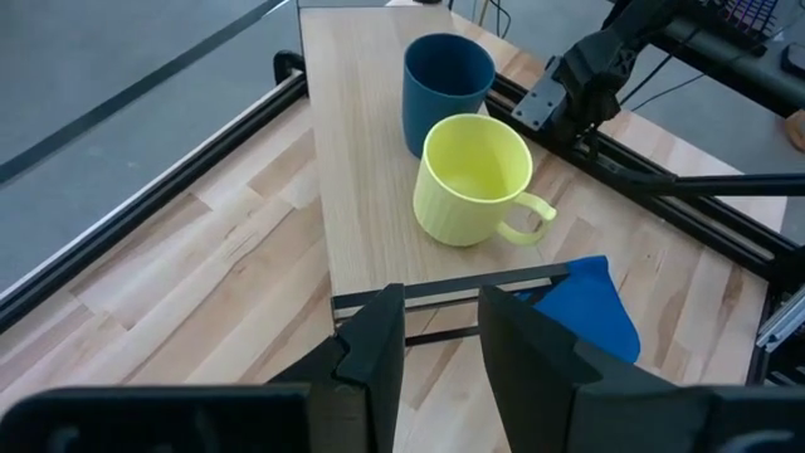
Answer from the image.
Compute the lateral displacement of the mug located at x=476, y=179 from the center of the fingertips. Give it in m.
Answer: 0.054 right
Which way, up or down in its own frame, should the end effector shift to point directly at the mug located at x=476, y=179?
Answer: down
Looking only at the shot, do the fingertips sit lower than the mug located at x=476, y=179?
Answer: yes
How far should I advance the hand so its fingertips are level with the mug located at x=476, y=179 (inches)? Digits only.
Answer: 10.9
